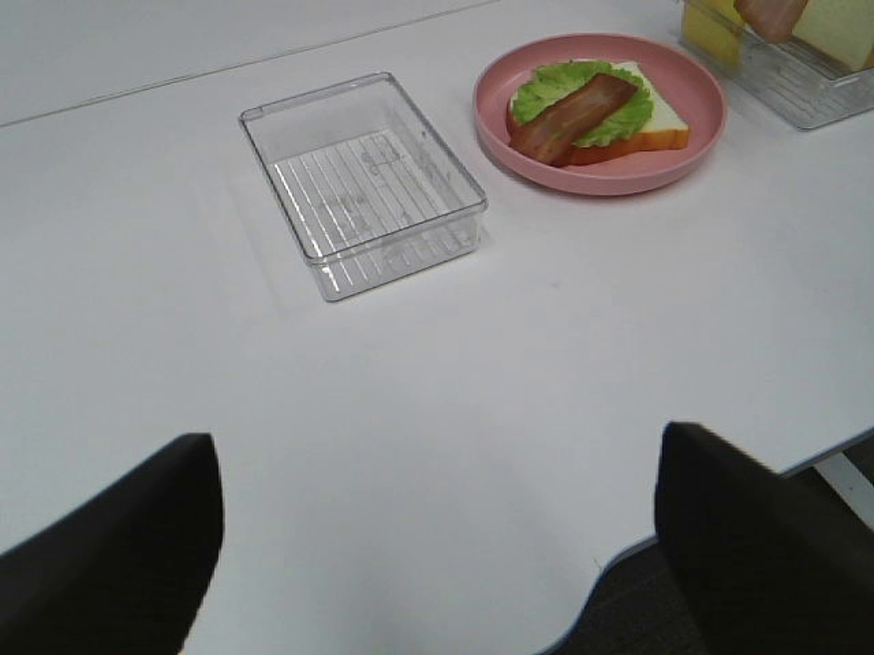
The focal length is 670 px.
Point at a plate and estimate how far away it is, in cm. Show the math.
Position in the image: (684, 82)
Edge pixels: (475, 114), (725, 114)
Size in pixels = 725 - 475 = 250 px
Real size ≈ 20.2 cm
Distance = focal length * real size / size in pixels = 670 * 20.2 / 250 = 54.1 cm
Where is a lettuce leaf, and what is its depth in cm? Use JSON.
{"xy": [556, 81], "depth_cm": 58.9}
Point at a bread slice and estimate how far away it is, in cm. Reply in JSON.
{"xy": [665, 130], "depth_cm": 54.6}
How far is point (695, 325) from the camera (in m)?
0.443
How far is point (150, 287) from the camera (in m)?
0.485
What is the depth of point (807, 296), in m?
0.455
